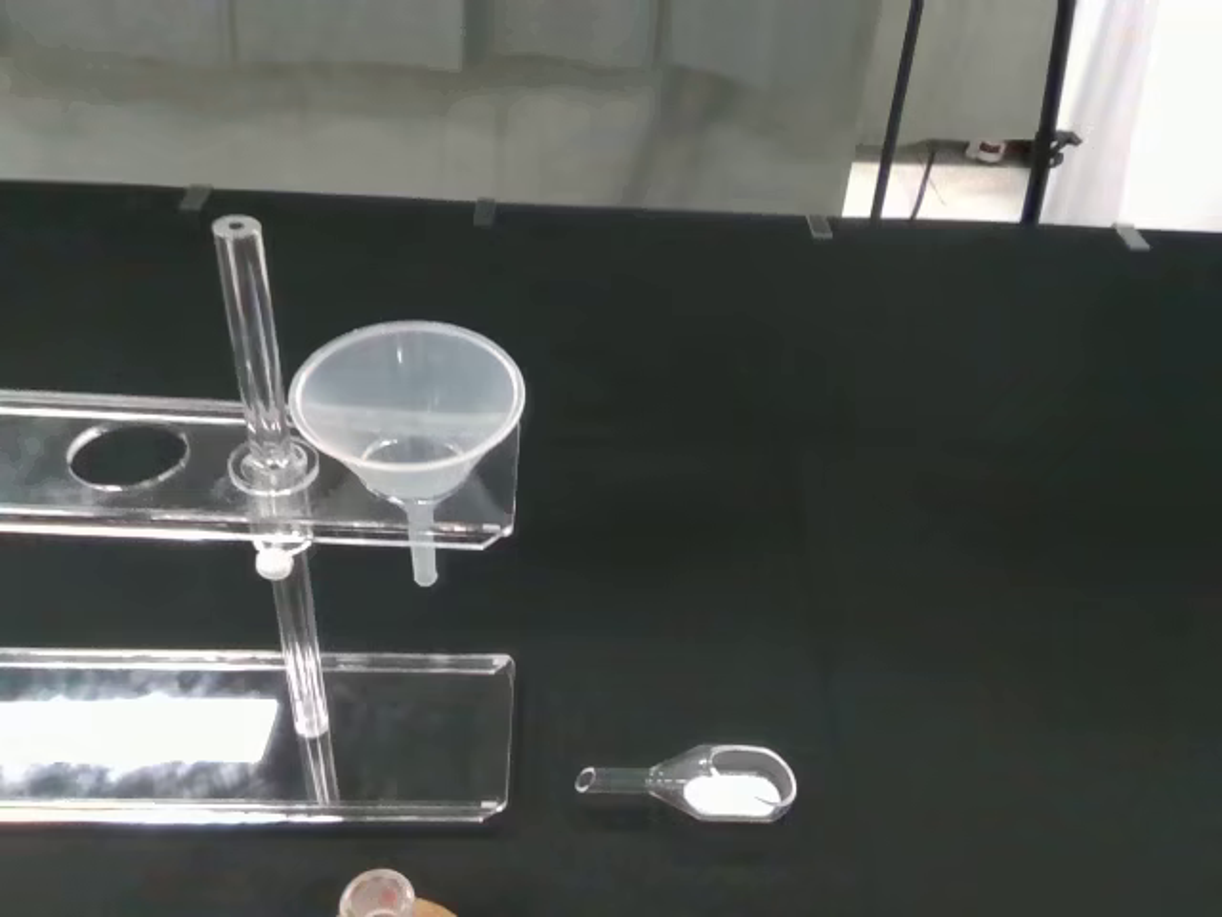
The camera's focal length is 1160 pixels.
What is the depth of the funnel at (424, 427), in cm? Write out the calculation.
Real span ≈ 7.7 cm
Endpoints: (360, 478), (512, 359)
Span in the image = √((512 - 360)² + (478 - 359)²) = 193 px
Distance = focal length × real span / span in the image = 1160 × 7.7 / 193 = 46.3 cm
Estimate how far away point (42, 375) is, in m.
0.805
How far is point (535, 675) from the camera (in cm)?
62.6
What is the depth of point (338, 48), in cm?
113.2
